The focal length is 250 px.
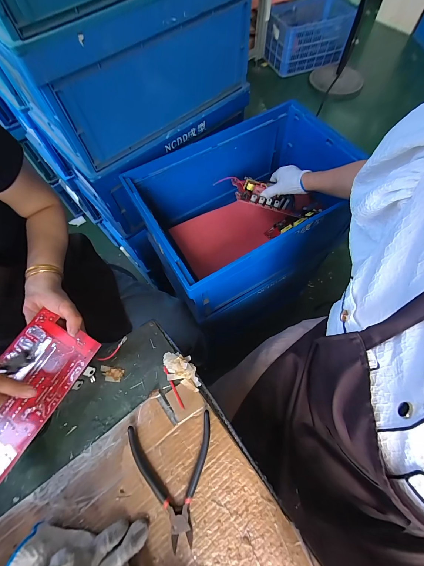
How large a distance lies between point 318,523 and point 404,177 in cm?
58.7

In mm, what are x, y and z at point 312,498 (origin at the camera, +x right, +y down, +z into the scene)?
(193, 416, 478)

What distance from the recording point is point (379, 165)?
0.271 m

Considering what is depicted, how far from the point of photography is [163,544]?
0.303 m

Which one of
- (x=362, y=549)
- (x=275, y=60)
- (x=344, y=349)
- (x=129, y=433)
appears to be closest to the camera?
(x=344, y=349)

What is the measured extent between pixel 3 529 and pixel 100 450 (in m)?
0.137

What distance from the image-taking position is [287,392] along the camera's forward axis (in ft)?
1.785

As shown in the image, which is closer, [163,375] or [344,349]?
[344,349]

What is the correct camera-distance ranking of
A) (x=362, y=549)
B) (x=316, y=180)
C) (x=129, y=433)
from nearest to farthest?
(x=129, y=433) → (x=362, y=549) → (x=316, y=180)

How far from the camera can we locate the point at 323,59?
5.762ft

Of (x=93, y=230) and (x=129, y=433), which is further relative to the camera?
(x=93, y=230)

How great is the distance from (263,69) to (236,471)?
8.175 ft

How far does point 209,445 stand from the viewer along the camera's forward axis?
0.345 metres

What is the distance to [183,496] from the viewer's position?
12.62 inches

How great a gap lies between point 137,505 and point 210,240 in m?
0.604

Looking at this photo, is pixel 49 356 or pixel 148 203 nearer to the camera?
pixel 49 356

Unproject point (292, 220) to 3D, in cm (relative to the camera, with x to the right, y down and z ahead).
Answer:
(24.1, -18.7, 74.2)

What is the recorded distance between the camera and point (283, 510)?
31.1cm

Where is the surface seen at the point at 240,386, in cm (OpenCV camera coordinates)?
(6.4, 23.2, 55.6)

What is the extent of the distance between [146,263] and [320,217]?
26.44 inches

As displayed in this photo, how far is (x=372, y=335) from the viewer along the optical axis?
246 millimetres

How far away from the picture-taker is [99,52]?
0.432m

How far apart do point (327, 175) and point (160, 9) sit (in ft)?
1.463
